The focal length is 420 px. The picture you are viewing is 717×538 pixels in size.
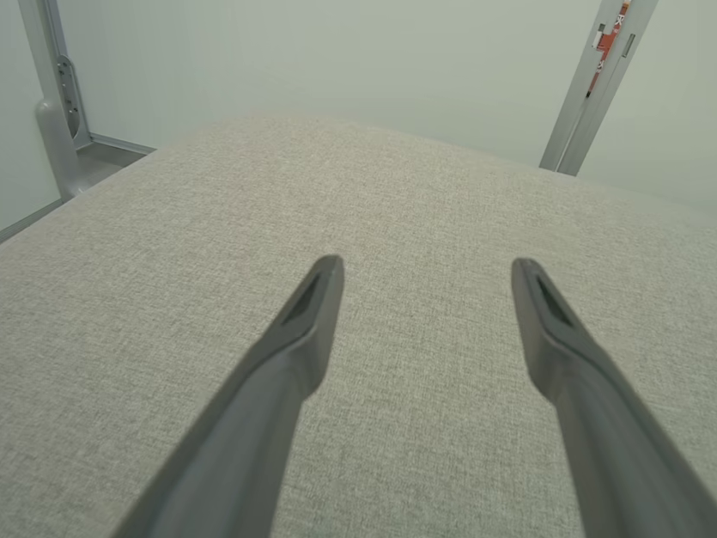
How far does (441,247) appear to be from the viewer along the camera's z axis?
0.296 meters

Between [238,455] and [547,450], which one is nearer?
[238,455]

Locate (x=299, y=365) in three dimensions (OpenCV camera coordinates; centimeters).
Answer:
(-1.1, 1.8, 8.2)

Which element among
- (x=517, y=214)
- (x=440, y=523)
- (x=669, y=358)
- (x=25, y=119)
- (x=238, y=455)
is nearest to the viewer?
(x=238, y=455)

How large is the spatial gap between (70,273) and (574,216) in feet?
1.229

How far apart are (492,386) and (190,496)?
0.597ft

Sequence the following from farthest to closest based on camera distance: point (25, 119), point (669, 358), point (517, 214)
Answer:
point (25, 119) → point (517, 214) → point (669, 358)

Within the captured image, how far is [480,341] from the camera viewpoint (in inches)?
9.22

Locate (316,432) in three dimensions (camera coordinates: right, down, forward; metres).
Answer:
(-0.018, 0.073, 0.195)

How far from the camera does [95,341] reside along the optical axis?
0.225 meters

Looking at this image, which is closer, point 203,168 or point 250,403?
point 250,403

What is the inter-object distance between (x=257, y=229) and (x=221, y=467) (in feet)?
0.804

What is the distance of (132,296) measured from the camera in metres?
0.248

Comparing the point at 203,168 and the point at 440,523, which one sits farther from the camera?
the point at 203,168

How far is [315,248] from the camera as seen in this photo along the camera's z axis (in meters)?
0.284

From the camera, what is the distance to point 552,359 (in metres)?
0.075

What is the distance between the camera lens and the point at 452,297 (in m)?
0.258

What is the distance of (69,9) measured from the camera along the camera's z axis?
0.846 m

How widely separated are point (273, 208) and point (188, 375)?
0.145 meters

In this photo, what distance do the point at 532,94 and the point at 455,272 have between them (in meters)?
0.552

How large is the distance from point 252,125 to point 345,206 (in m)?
0.193

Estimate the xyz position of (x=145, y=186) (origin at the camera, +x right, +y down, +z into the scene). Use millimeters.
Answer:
(-164, -64, 343)

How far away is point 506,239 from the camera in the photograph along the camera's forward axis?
312 millimetres
